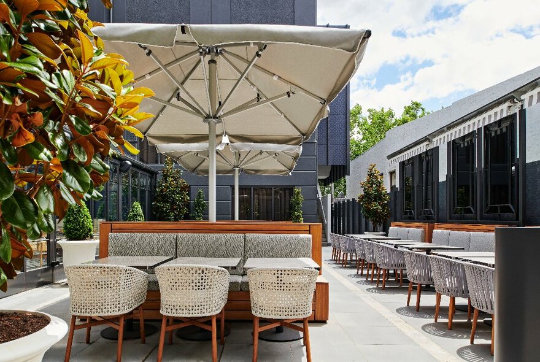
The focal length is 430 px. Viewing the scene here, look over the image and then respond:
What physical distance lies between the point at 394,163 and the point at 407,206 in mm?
1589

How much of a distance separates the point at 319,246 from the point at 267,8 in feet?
47.2

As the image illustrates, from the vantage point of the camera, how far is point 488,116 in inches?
339

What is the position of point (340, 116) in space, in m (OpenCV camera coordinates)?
(3.07, -2.82, 18.72)

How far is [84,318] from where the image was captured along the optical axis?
5.21m

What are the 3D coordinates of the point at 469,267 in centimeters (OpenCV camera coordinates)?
(201, 87, 432)

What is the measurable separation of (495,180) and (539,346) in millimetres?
9930

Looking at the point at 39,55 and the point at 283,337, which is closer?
the point at 39,55

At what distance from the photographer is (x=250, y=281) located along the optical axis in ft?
12.9

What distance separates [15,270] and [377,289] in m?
6.86

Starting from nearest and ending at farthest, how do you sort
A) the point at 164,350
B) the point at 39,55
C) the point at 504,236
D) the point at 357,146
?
1. the point at 504,236
2. the point at 39,55
3. the point at 164,350
4. the point at 357,146

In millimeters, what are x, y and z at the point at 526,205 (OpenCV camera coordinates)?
(4964, 470, 8312)

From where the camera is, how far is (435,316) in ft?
17.8

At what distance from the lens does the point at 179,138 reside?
824cm

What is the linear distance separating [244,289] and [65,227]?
4743mm

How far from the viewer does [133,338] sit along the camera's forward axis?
453 centimetres

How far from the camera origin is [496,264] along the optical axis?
1.09m

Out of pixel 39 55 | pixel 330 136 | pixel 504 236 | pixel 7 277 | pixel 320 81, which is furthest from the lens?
pixel 330 136

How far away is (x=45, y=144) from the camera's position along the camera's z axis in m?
1.49

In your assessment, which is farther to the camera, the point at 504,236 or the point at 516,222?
the point at 516,222

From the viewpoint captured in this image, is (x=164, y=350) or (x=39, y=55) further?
(x=164, y=350)

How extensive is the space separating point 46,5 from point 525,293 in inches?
62.9

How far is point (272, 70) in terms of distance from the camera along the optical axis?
5.45 meters
